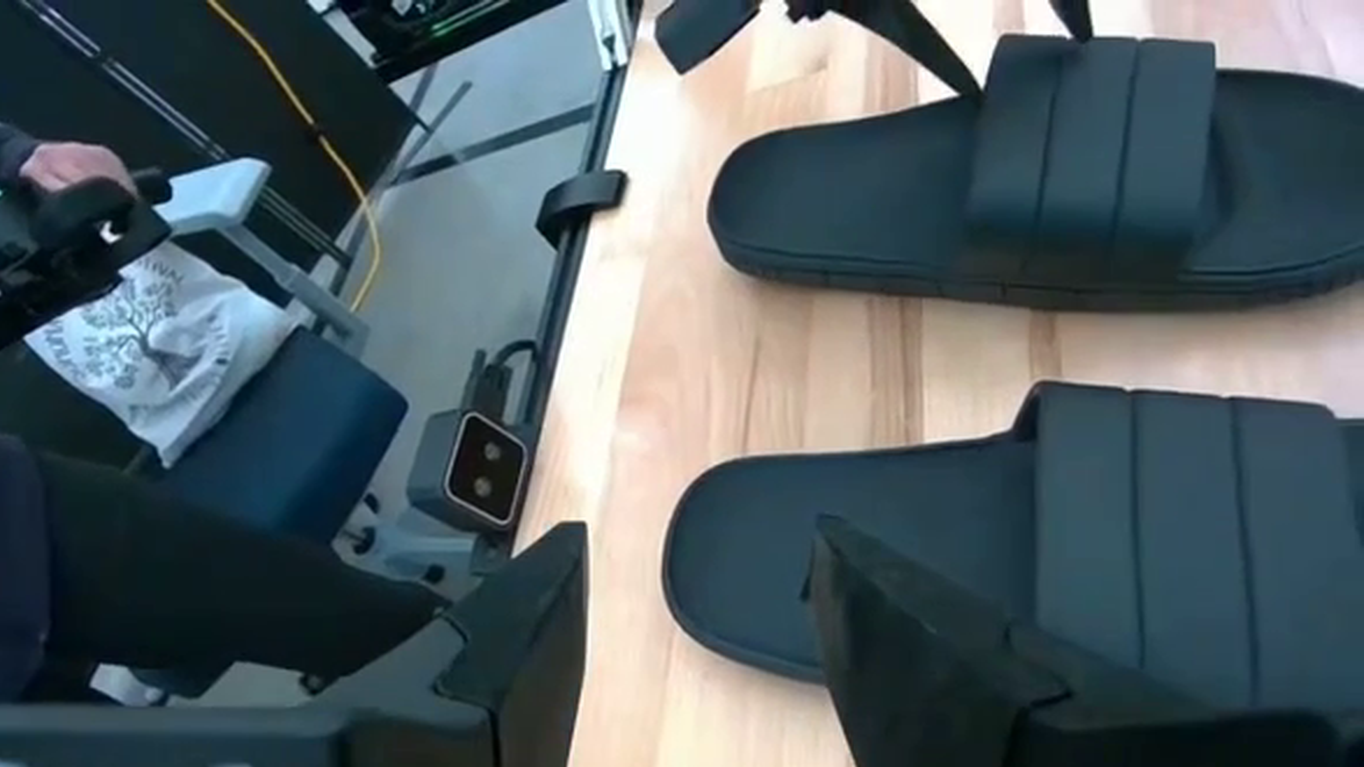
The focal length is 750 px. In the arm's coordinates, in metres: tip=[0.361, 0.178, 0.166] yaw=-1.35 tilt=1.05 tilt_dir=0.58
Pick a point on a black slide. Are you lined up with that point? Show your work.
Black slide: pixel (1135, 182)
Spot straight below the gripper: (947, 746)
Error right in the picture ~ 0.102 m
Error up in the picture ~ 0.146 m
Picture right, in the arm's axes = (cos(yaw), sin(yaw)) = (cos(-1.35), sin(-1.35)) = (0.219, -0.976)
Picture up, in the arm's axes = (-sin(yaw), cos(yaw)) = (0.976, 0.219)
Move = error right * picture right + error up * picture up = 0.102 * (0.219, -0.976) + 0.146 * (0.976, 0.219) = (0.165, -0.068) m
New position = tip + move = (0.361, 0.178) + (0.165, -0.068) = (0.526, 0.110) m
Distance to move = sqrt(0.165**2 + (-0.068)**2) = 0.178 m
Lined up (within 0.02 m)? 0.178 >= 0.02, so no
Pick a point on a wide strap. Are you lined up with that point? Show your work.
Wide strap: pixel (1093, 124)
Spot straight below the gripper: (947, 746)
Error right in the picture ~ 0.097 m
Error up in the picture ~ 0.169 m
Picture right, in the arm's axes = (cos(yaw), sin(yaw)) = (cos(-1.35), sin(-1.35)) = (0.219, -0.976)
Picture up, in the arm's axes = (-sin(yaw), cos(yaw)) = (0.976, 0.219)
Move = error right * picture right + error up * picture up = 0.097 * (0.219, -0.976) + 0.169 * (0.976, 0.219) = (0.186, -0.058) m
New position = tip + move = (0.361, 0.178) + (0.186, -0.058) = (0.547, 0.120) m
Distance to move = sqrt(0.186**2 + (-0.058)**2) = 0.195 m
Lined up (within 0.02 m)? 0.195 >= 0.02, so no
